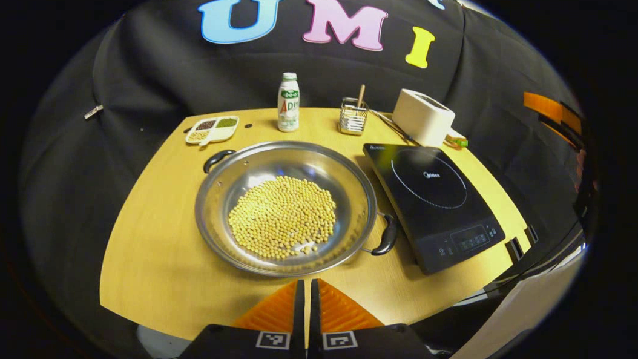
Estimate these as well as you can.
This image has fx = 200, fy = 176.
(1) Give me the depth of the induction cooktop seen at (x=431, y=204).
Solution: 13 inches
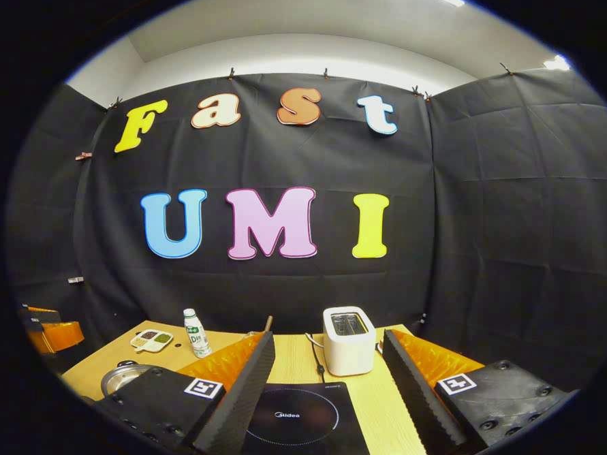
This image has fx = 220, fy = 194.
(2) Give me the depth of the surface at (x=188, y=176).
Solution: 34 inches
